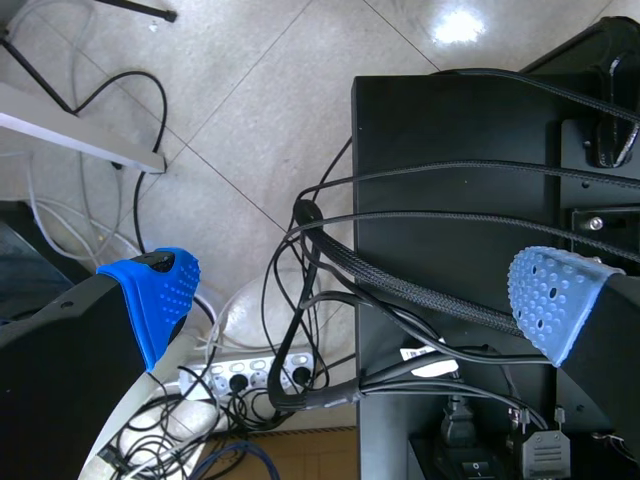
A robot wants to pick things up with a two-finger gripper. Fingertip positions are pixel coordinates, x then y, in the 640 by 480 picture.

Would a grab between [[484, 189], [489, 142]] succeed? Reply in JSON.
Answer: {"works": true}

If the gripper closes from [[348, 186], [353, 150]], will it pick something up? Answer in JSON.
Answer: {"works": false, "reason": "misses"}

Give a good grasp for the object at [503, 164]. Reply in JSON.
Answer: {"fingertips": [[457, 186], [460, 143]]}

